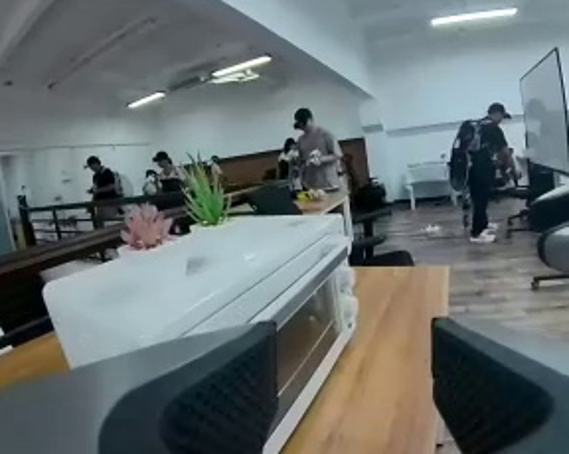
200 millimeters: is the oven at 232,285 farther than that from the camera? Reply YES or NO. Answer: YES
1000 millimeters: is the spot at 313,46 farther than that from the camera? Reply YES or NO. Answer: YES
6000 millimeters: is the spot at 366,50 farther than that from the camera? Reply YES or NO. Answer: NO
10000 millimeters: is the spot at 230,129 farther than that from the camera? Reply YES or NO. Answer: NO
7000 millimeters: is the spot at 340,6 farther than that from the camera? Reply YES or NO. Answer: NO
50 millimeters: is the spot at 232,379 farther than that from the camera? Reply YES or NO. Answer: YES
